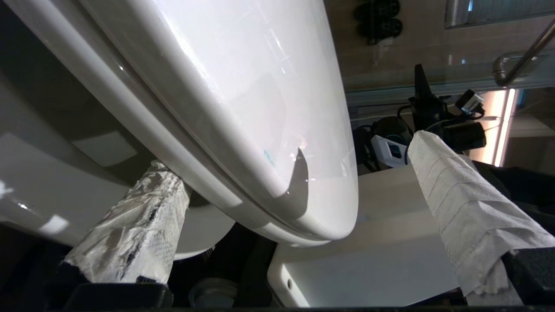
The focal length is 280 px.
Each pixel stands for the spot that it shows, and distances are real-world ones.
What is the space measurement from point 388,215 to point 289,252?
12.7cm

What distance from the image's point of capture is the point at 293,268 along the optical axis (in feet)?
1.084

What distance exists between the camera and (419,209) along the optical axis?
0.328 metres

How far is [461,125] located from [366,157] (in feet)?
0.644

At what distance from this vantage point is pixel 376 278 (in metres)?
0.325

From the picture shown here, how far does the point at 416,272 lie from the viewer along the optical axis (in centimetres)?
31.6

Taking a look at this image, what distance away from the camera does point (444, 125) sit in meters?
0.561

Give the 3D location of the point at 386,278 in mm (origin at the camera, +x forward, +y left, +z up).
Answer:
(324, -126, -138)

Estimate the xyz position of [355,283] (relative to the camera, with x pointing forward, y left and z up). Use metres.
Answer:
(0.332, -0.092, -0.146)

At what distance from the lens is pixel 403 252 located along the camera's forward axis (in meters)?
0.307

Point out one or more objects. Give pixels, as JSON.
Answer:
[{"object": "closed lid", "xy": [243, 99]}]

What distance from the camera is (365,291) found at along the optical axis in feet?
1.100

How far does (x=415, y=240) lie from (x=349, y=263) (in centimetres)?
7.6

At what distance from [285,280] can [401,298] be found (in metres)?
0.142

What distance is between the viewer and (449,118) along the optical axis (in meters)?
0.563
